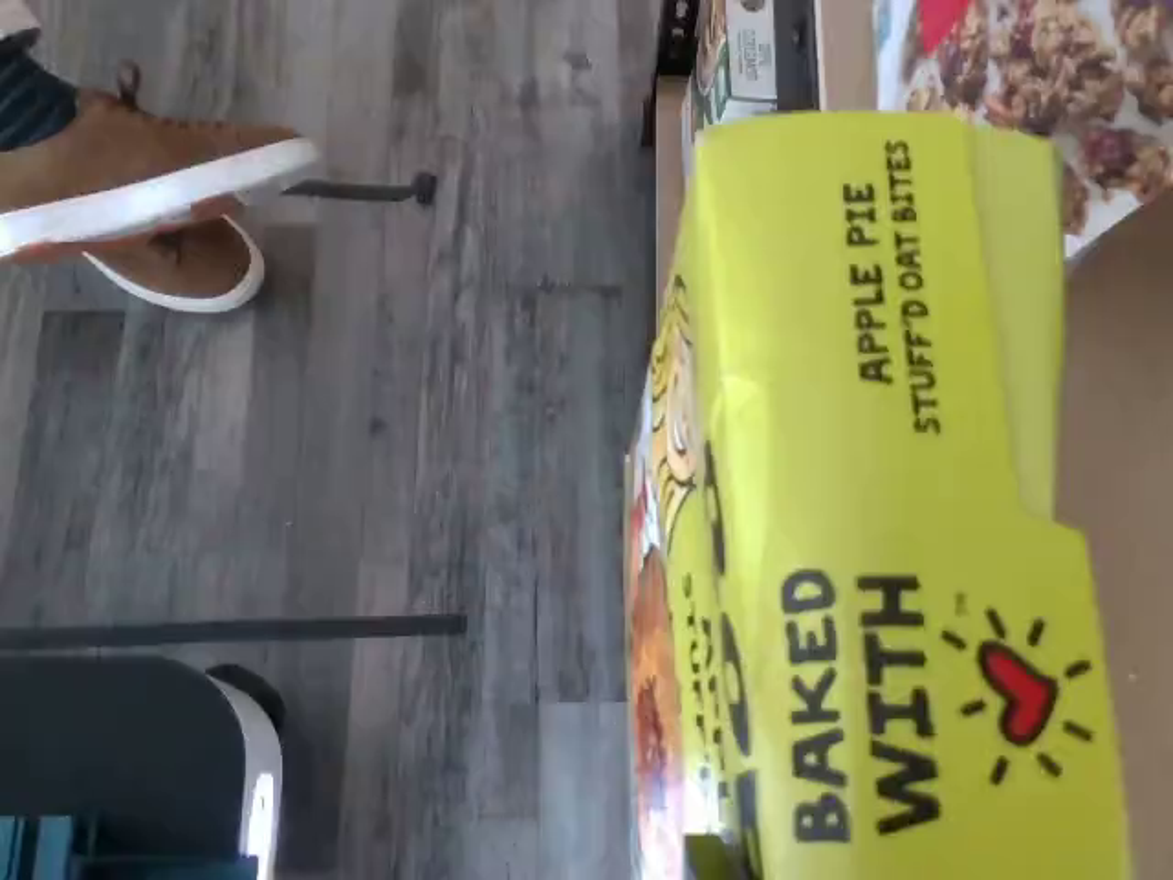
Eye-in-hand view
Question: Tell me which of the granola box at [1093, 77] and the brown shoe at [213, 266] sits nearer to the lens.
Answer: granola box

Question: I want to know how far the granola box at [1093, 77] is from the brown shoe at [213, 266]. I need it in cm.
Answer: 97.6

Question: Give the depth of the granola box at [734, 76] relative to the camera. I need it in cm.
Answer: 88.3

